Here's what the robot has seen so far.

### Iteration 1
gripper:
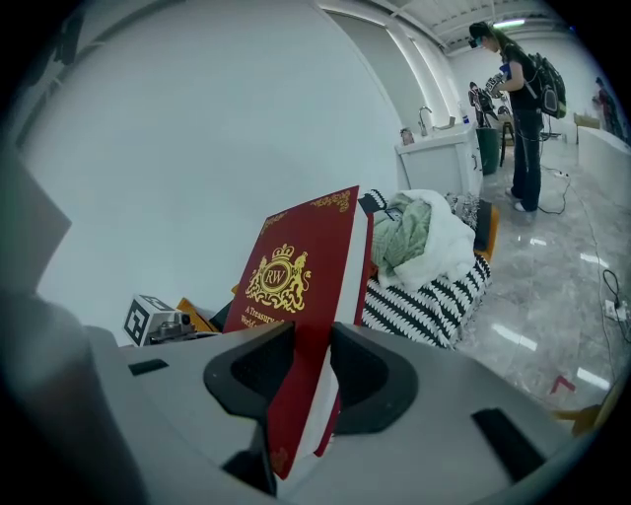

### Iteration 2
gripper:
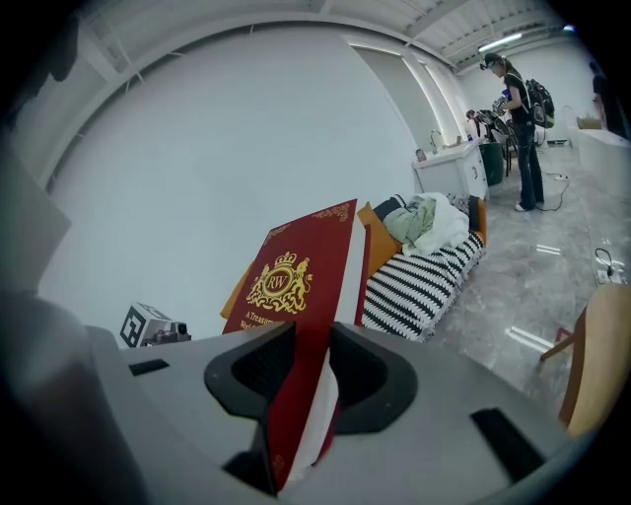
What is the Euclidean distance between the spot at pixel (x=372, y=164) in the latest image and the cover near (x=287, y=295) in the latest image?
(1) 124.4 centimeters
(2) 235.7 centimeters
(1) 124.4 centimeters
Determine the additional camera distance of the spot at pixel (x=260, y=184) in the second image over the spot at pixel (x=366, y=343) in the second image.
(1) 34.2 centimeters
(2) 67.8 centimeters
(2) 67.8 centimeters
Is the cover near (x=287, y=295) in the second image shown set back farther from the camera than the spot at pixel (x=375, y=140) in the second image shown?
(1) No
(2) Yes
(1) No
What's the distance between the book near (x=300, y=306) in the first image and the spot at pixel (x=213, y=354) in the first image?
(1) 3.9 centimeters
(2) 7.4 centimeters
(2) 7.4 centimeters
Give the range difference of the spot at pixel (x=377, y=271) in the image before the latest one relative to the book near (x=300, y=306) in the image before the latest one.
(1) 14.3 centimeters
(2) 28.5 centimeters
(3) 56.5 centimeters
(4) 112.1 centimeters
(3) 56.5 centimeters
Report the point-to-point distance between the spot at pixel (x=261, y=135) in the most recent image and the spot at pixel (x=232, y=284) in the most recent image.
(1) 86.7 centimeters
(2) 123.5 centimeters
(1) 86.7 centimeters
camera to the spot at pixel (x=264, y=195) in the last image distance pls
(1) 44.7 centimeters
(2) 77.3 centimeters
(2) 77.3 centimeters
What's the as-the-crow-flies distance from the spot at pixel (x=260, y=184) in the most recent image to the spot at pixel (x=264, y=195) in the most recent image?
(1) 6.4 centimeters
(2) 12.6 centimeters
(1) 6.4 centimeters
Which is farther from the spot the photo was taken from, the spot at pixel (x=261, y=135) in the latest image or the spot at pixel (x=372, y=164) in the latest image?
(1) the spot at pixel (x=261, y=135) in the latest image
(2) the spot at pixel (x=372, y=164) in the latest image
(2) the spot at pixel (x=372, y=164) in the latest image
